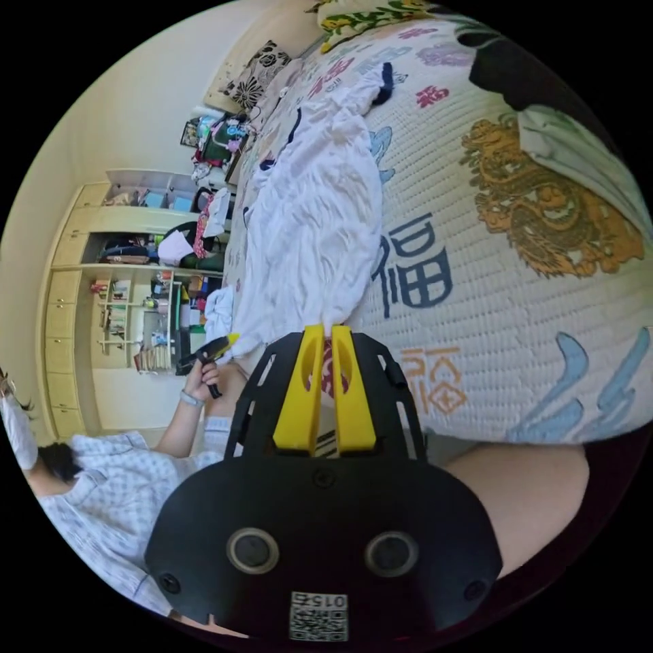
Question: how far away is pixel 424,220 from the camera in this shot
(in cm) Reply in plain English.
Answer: The depth is 14.2 cm.

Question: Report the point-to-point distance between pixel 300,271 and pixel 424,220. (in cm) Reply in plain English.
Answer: The distance is about 19.3 cm.

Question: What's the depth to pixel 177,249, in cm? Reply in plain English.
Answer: About 138.5 cm from the camera.

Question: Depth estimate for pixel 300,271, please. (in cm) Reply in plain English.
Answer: Around 28.7 cm.

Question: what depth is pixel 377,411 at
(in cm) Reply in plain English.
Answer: It's 6.8 cm away.

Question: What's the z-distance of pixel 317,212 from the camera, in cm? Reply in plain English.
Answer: Depth: 25.5 cm.

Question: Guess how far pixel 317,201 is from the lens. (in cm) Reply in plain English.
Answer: 25.2 cm from the camera.

